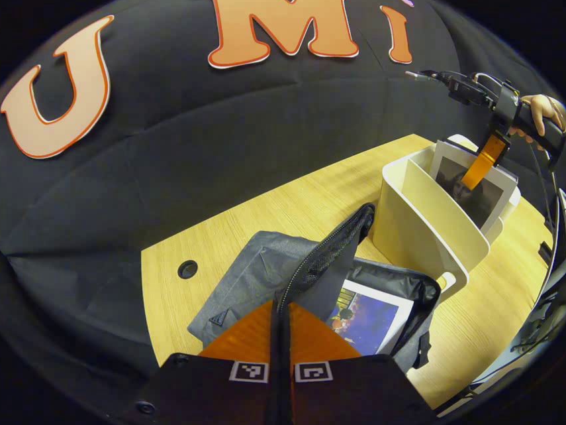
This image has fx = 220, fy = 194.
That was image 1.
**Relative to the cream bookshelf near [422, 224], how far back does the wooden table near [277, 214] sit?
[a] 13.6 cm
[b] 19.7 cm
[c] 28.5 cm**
c

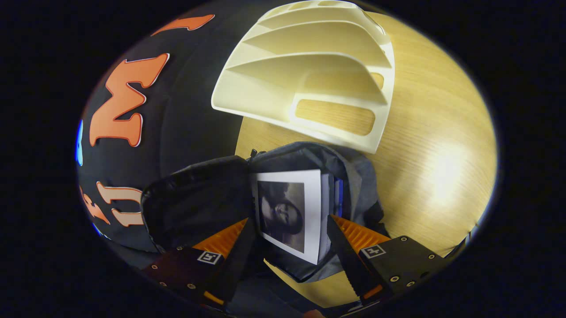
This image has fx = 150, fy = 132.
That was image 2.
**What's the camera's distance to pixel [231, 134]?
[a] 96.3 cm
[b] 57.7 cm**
b

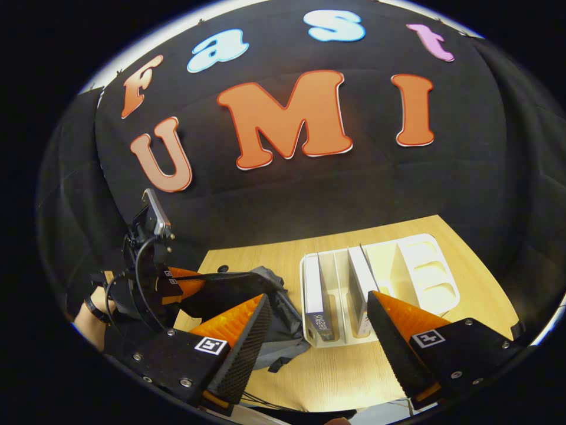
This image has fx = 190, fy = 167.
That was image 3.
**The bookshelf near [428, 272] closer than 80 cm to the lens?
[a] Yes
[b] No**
a

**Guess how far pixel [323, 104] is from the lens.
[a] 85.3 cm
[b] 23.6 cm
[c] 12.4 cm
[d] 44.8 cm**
d

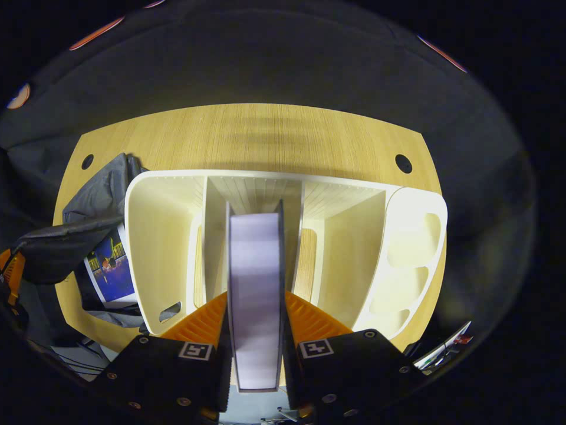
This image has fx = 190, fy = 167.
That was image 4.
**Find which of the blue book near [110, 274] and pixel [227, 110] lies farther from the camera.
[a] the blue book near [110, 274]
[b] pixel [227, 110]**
b

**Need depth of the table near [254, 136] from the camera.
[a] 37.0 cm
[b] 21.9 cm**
a

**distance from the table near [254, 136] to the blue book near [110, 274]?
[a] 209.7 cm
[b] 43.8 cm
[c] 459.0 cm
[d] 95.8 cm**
b

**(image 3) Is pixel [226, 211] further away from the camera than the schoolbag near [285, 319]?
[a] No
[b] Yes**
b

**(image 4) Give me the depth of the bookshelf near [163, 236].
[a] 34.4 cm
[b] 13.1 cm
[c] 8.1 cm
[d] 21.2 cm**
d

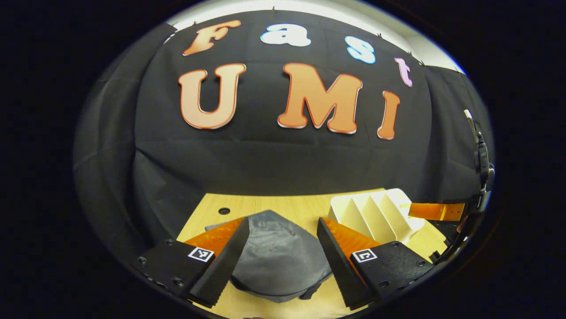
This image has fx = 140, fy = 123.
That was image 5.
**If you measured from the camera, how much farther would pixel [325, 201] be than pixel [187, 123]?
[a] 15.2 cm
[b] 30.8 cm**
a

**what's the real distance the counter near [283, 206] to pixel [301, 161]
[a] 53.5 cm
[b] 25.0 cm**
b

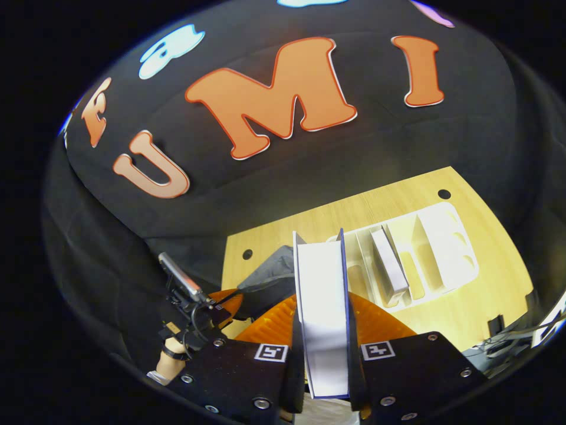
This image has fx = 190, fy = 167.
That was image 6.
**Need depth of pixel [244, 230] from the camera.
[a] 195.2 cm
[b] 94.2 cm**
b

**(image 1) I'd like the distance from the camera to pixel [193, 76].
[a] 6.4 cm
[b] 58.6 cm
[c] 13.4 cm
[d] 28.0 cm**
d

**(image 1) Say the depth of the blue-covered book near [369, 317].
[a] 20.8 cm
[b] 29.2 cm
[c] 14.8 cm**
b

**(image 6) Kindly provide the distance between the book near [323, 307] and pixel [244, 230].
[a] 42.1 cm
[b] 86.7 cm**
b

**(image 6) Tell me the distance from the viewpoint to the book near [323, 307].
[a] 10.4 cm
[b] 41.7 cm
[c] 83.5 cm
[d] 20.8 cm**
a

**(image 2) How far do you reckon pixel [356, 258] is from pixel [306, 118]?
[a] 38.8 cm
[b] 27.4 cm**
b

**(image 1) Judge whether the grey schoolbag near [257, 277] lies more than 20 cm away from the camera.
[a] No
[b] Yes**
b

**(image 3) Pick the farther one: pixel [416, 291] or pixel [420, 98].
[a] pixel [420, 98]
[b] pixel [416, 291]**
a

